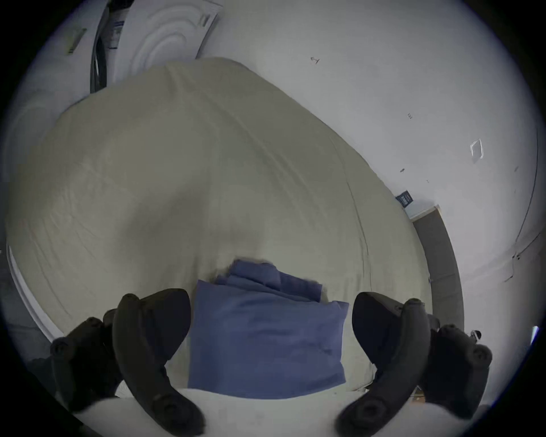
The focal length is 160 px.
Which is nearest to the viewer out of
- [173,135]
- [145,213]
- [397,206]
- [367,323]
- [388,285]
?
[367,323]

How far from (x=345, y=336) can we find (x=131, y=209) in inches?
16.21

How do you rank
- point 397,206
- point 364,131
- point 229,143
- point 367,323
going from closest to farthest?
point 367,323 → point 229,143 → point 364,131 → point 397,206

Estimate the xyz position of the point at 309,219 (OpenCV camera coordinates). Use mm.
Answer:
(72, 0, 317)

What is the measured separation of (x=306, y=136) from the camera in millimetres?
500

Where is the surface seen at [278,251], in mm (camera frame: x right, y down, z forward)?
(8, 50, 248)

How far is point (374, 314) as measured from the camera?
2.53 inches

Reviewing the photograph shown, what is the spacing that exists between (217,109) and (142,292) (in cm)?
39.0

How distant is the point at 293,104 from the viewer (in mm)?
652

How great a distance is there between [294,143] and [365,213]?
1.110 feet

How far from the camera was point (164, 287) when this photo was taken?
0.143 metres

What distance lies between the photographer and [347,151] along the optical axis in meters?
0.761

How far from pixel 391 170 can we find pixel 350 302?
112.6cm

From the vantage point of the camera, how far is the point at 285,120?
1.570 feet

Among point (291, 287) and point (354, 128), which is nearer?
point (291, 287)

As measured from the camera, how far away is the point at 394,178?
100.9 cm

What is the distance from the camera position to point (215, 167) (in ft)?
0.811

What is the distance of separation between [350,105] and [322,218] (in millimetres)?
836

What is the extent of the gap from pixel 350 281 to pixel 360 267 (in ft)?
0.208

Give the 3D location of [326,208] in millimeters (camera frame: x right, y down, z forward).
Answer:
(126, -25, 368)

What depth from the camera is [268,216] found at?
0.870 ft

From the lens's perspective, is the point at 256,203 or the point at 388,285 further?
the point at 388,285

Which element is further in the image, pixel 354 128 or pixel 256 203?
pixel 354 128
